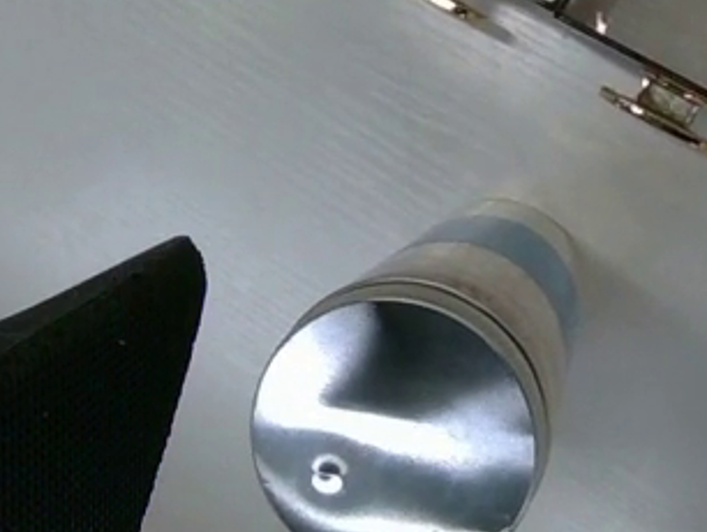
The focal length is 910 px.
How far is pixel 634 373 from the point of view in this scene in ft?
1.022

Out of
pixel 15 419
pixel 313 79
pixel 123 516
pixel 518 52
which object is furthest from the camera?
pixel 313 79

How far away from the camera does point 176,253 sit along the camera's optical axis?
147mm

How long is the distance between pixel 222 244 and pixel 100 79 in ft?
0.251

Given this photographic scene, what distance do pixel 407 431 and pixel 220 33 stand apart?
20.1 cm

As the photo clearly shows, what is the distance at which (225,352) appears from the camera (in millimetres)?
354

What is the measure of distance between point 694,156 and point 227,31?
172 mm

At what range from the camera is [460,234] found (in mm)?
240

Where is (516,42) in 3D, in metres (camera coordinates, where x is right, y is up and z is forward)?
(0.056, 0.076, 0.302)

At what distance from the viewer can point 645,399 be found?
1.024 feet

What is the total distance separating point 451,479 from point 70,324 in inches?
3.48

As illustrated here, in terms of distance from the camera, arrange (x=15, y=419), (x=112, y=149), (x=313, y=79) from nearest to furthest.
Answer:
(x=15, y=419), (x=313, y=79), (x=112, y=149)

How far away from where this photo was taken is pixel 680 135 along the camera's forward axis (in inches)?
9.99

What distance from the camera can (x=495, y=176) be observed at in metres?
0.313

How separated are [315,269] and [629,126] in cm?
12.4

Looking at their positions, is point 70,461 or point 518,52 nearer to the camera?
point 70,461

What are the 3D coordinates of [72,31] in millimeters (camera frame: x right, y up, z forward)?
(-104, 88, 348)

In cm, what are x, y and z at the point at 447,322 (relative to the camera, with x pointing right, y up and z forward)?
(1.8, -1.0, 17.2)

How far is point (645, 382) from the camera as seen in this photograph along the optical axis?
0.311m

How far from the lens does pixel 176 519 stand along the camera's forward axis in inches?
14.66

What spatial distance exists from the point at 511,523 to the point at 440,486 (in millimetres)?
15

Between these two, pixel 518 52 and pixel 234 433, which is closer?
pixel 518 52

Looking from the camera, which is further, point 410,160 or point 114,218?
point 114,218
